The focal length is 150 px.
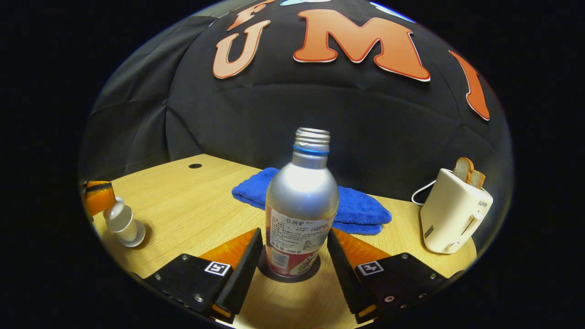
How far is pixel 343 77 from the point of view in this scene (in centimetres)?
27.4

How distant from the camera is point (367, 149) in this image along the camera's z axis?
335 millimetres

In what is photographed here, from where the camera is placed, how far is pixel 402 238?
0.691 feet

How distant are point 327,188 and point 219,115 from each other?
0.538 metres

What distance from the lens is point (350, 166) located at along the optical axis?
376 millimetres

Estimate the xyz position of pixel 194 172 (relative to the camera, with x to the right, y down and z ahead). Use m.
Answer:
(-0.339, 0.013, 0.418)

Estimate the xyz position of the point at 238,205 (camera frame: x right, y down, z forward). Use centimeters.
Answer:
(-12.0, 9.0, 29.0)

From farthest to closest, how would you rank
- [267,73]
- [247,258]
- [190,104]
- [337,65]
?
[190,104]
[267,73]
[337,65]
[247,258]

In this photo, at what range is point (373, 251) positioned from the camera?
88mm

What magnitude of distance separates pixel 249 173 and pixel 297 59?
42.1cm

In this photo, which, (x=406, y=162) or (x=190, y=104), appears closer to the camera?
(x=406, y=162)

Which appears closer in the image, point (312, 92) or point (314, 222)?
point (314, 222)

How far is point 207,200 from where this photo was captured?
0.938 ft

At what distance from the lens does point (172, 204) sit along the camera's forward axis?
24.0 cm

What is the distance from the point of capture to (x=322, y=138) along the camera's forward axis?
9.0 cm

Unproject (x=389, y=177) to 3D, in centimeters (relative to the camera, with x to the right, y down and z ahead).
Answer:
(26.5, 2.8, 34.4)

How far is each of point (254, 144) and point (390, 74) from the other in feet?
1.523

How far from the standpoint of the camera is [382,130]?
29.5 cm

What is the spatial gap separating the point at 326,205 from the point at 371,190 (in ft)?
1.192

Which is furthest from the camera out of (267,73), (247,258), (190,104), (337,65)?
(190,104)

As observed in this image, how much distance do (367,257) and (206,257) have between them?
12.2 centimetres

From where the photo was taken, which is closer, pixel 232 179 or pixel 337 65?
pixel 337 65

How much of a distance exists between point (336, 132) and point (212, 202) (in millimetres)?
351
